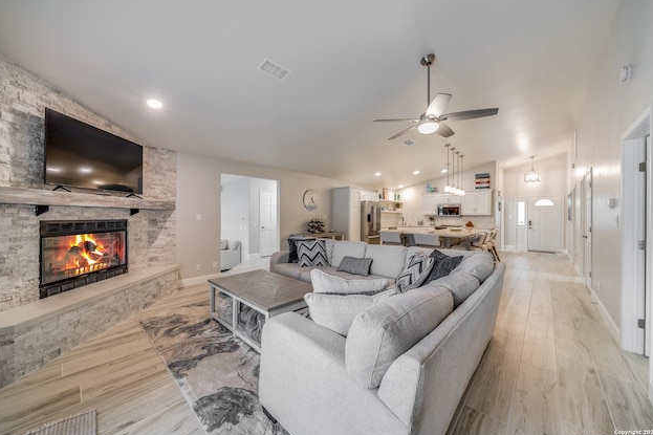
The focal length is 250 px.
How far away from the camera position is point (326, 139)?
478cm

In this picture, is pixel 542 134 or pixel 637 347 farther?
pixel 542 134

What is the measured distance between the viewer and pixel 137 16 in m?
1.90

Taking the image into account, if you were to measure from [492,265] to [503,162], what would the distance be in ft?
25.3

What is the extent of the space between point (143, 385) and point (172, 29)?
2.88 m

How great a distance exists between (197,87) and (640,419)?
4.58 m

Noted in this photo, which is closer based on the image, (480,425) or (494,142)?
(480,425)

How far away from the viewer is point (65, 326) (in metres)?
2.32

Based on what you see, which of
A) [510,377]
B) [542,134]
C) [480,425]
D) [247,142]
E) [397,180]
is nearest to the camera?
[480,425]

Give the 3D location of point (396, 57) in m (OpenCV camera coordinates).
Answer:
(0.76, -1.75, 2.70)

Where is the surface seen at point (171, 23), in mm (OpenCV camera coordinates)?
(-1268, -1585, 1994)

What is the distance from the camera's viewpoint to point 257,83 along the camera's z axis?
287 cm

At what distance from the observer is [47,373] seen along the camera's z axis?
200 cm

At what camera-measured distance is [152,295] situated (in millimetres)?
3526

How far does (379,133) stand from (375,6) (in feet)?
9.20

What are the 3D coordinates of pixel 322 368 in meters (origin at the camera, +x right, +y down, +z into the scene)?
(-0.02, 0.73, 1.18)

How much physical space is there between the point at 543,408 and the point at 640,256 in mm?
1787

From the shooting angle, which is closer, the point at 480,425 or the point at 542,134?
the point at 480,425

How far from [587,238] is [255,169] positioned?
6446mm

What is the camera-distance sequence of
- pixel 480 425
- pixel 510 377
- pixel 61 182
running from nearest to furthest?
pixel 480 425, pixel 510 377, pixel 61 182

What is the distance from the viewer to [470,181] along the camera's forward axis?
28.4 ft

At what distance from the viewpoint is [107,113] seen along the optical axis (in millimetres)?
3143

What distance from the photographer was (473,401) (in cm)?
171
